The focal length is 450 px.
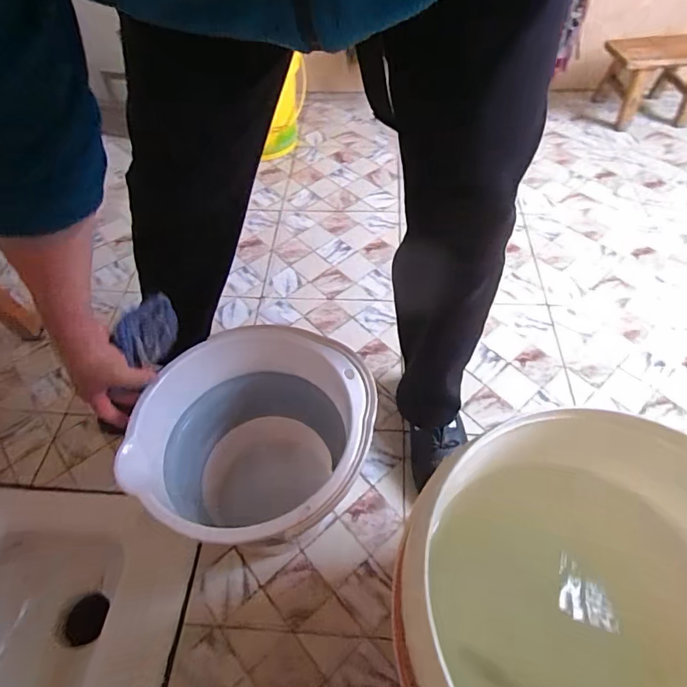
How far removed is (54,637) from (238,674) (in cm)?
36.1

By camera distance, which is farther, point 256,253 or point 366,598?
point 256,253

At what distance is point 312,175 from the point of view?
1244mm

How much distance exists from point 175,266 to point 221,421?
234mm

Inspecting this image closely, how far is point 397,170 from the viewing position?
1245mm

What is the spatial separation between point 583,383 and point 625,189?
64.0cm

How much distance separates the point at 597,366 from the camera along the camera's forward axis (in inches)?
32.99

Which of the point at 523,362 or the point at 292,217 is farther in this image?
the point at 292,217

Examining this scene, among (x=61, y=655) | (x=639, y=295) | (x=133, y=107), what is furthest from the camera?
(x=639, y=295)

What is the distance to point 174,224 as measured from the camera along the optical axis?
0.608 metres

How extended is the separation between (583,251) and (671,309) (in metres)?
0.216

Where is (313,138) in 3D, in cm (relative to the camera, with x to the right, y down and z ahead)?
(-9.1, -63.0, 138.3)

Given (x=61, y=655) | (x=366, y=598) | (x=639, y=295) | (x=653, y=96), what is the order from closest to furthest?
(x=366, y=598), (x=61, y=655), (x=639, y=295), (x=653, y=96)

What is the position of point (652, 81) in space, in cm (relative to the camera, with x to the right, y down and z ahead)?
(96.2, -81.5, 140.3)

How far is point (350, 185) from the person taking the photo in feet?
3.972

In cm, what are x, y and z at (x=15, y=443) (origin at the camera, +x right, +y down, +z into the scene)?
(-56.4, 17.1, 77.5)

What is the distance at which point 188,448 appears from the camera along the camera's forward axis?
2.023 ft

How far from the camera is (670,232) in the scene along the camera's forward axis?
1.060m

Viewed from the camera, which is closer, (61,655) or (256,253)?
(61,655)

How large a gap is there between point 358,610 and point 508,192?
55.8cm

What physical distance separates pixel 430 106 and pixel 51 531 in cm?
86.4

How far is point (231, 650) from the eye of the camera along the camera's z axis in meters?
0.589

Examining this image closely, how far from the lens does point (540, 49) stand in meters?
0.360
